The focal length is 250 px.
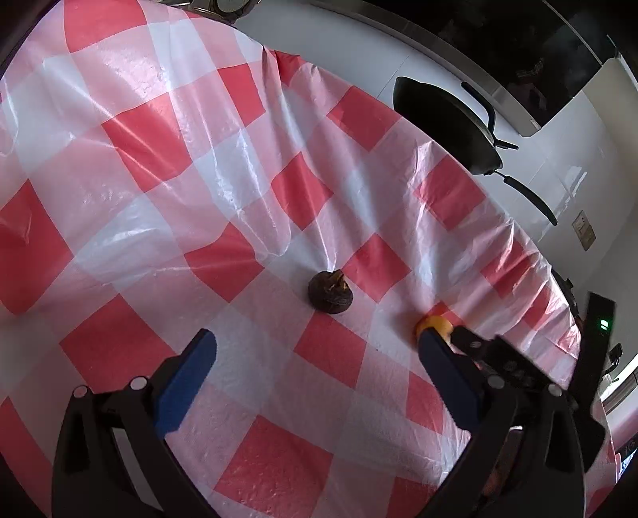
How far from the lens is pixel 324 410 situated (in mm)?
141

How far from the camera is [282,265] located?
220mm

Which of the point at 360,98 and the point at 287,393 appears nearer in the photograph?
the point at 287,393

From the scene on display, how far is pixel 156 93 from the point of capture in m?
0.10

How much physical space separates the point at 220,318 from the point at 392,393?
150 mm

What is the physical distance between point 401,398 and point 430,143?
227mm

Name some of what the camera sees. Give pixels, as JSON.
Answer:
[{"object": "round dial", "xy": [227, 5]}, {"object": "small wall plate", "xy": [584, 230]}]

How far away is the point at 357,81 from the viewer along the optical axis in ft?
2.08

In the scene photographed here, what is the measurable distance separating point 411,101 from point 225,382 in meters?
0.51

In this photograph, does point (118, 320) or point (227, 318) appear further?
point (227, 318)

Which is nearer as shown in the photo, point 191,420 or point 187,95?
point 191,420

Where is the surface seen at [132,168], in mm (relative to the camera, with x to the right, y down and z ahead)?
(-105, -53, 102)

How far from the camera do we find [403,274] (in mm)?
245

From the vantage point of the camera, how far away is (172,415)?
0.197ft

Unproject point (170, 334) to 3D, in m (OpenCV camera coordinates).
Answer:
(-0.087, 0.042, 0.121)

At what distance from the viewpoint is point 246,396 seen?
0.400 feet

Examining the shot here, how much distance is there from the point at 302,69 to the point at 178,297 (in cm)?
23.2

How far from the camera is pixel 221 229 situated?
171mm
